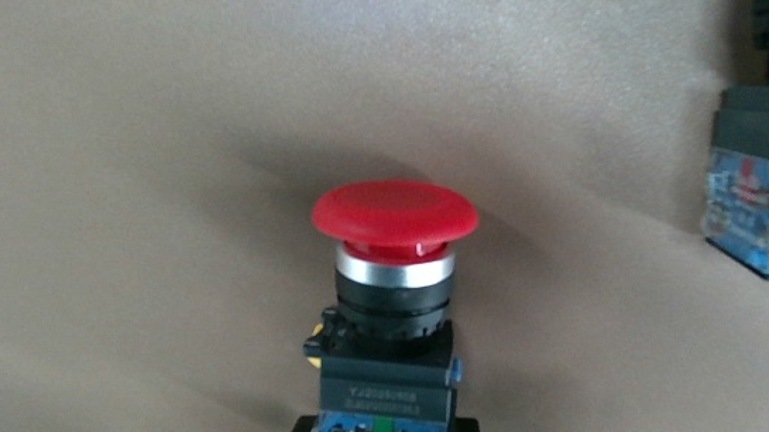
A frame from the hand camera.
Along the viewing direction, how far away is the red cap at <394, 215>? Give it in millimeters. Format: JSON -> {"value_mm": 123}
The red cap at <394, 215>, length end to end? Give it in millimeters. Format: JSON -> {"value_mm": 38}
